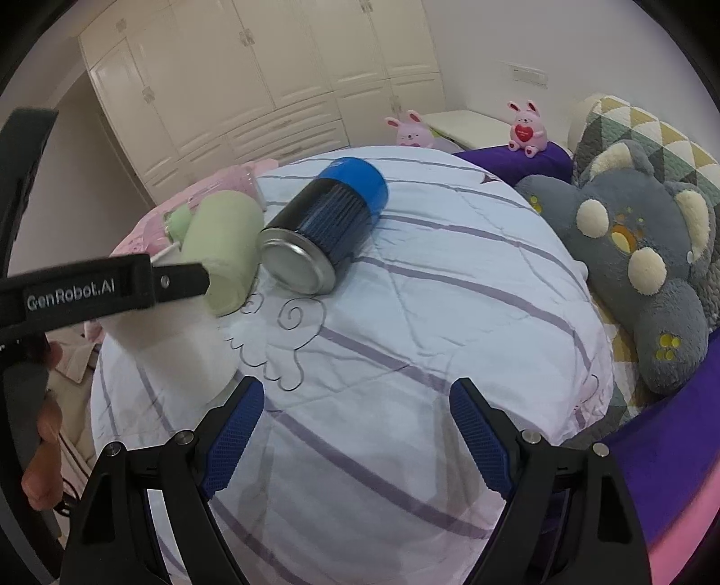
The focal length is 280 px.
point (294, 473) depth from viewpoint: 11.8cm
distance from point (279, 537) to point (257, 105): 203.1cm
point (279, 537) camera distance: 9.5cm
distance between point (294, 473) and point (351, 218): 16.1cm
